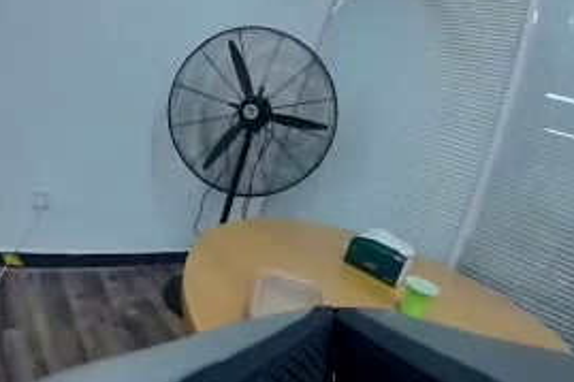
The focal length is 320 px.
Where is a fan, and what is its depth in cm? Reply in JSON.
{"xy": [252, 97], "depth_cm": 139.3}
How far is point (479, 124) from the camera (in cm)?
122.5
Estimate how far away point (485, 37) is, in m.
1.252
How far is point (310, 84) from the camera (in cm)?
142.2
